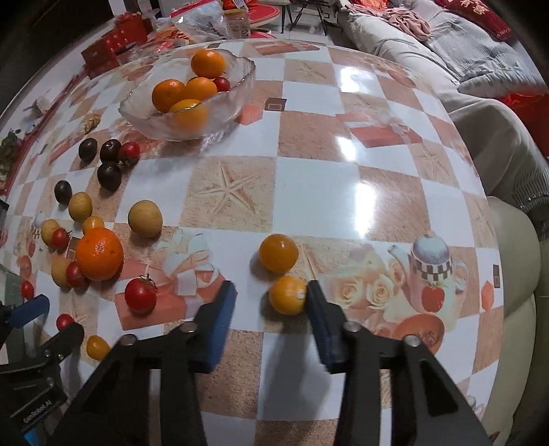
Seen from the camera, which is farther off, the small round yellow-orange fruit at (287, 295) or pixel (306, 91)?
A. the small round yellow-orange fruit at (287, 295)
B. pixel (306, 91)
B.

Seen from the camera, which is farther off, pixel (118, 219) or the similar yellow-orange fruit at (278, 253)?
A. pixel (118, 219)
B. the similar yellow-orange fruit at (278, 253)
A.

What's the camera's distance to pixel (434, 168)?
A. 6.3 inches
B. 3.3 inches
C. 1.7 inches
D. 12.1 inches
A.

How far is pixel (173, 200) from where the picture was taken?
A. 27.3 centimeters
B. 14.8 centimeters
B.

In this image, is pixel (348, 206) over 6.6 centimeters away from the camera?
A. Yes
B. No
A.

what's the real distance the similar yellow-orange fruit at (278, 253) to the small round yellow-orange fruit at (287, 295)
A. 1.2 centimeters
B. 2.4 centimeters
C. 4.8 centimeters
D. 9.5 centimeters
B.

